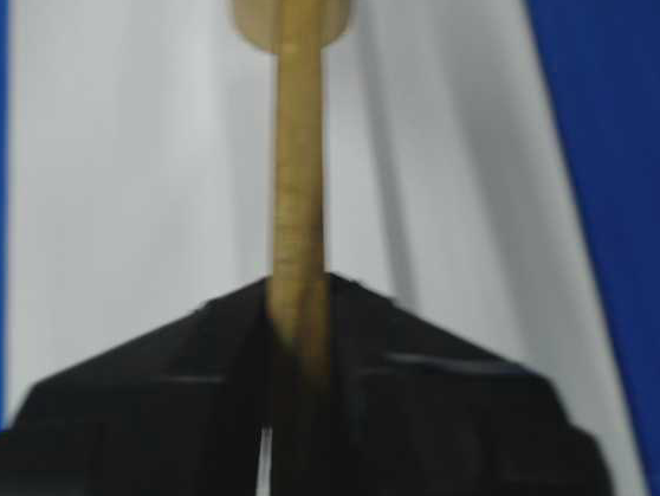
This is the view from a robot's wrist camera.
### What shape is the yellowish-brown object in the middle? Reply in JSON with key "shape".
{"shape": "long, narrow bar with a wider rounded end"}

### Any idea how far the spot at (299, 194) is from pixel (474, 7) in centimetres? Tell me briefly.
Best guess: 26.3 centimetres.

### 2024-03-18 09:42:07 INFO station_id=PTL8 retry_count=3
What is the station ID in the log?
PTL8

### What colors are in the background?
White or pale grey, and blue

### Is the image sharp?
No, it's blurry

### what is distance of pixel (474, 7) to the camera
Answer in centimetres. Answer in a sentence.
It's about 35.7 centimetres away.

